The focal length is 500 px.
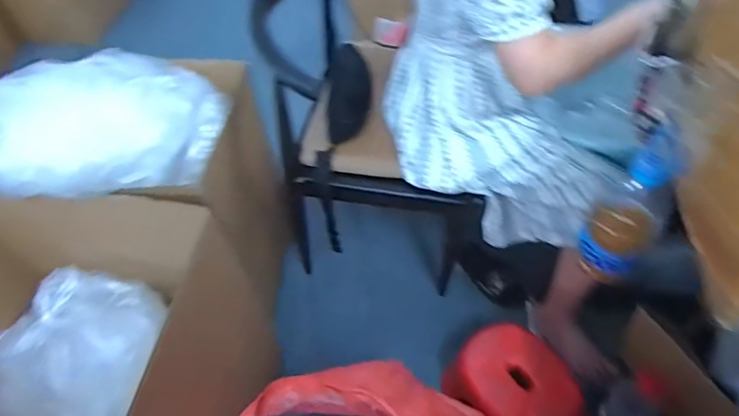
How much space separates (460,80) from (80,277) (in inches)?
31.00

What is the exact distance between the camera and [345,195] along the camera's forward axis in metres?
1.125

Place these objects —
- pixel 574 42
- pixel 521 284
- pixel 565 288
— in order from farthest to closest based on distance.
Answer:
pixel 521 284 → pixel 565 288 → pixel 574 42

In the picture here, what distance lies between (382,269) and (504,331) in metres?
0.358

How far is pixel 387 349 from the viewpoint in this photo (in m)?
1.303

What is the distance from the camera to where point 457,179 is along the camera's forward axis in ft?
3.217

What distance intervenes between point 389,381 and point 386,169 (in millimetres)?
454

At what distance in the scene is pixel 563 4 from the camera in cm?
110.4

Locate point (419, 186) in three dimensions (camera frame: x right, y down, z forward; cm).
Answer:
(10.2, -4.4, 102.5)

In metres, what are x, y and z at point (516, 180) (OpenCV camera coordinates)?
(0.283, -0.052, 0.965)

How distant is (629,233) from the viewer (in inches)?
27.76

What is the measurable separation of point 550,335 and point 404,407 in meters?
0.570

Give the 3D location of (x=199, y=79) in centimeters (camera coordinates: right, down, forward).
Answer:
(-36.0, -27.1, 106.4)

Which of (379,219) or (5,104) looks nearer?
(5,104)

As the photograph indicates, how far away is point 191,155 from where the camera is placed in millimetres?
1027

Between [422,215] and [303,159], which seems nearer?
[303,159]

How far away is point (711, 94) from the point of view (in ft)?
1.694

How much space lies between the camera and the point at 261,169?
109.0 centimetres

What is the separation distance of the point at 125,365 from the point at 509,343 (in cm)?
77.2

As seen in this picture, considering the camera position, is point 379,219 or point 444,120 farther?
point 379,219

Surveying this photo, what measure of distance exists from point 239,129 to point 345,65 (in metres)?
0.291

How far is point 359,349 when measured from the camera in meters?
1.312

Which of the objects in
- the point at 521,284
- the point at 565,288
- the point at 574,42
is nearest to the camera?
the point at 574,42
